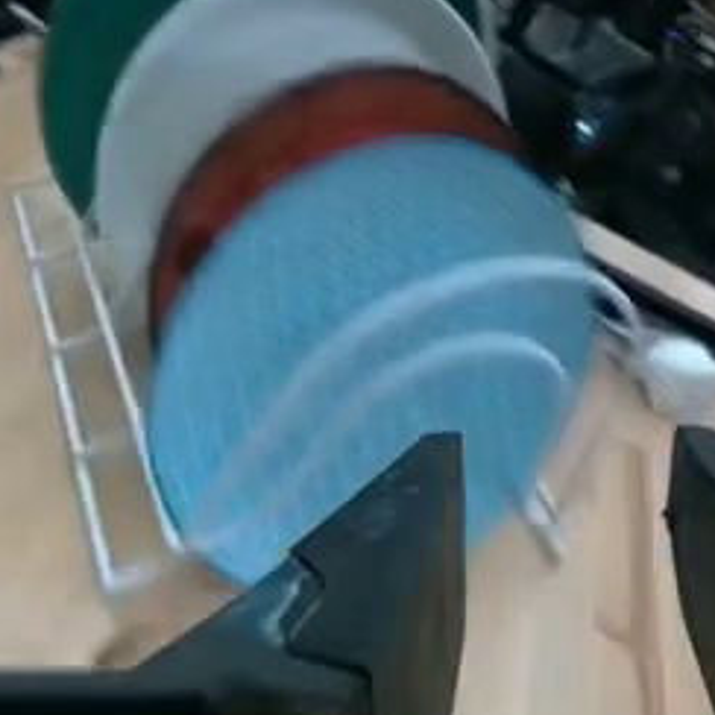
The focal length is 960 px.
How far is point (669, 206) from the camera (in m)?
2.753
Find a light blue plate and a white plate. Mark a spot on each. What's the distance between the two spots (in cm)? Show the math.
Light blue plate: pixel (417, 206), depth ≈ 38.5 cm
White plate: pixel (294, 19), depth ≈ 40.2 cm
Gap in the image plane ≈ 9.7 cm
Depth gap = 40.2 - 38.5 = 1.7 cm
Straight-line distance = sqrt(gap in the image plane^2 + depth gap^2) = sqrt(9.7^2 + 1.7^2) = 9.8 cm
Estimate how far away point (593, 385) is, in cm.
71.1
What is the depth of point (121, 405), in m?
0.477
